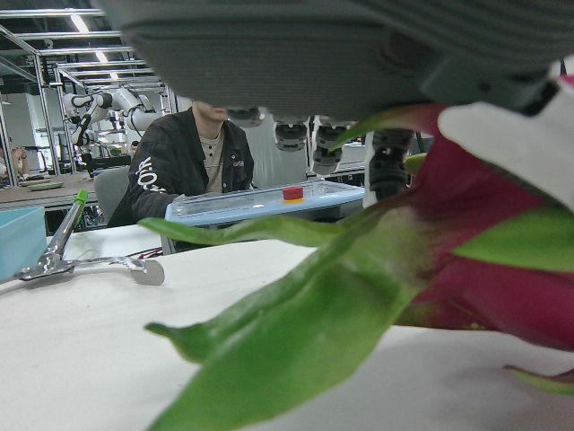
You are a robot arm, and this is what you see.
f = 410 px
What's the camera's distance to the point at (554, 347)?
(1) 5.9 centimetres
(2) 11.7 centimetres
(2) 11.7 centimetres
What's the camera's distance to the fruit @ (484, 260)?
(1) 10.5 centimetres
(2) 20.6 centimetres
(1) 10.5 centimetres
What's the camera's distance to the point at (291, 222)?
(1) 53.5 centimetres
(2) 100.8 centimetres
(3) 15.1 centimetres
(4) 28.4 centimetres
(3) 15.1 centimetres
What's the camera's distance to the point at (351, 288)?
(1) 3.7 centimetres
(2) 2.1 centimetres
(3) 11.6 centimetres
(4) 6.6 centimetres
(3) 11.6 centimetres
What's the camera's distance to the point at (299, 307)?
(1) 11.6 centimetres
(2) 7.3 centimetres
(1) 11.6 centimetres
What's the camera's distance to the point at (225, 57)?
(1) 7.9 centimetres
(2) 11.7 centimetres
(1) 7.9 centimetres
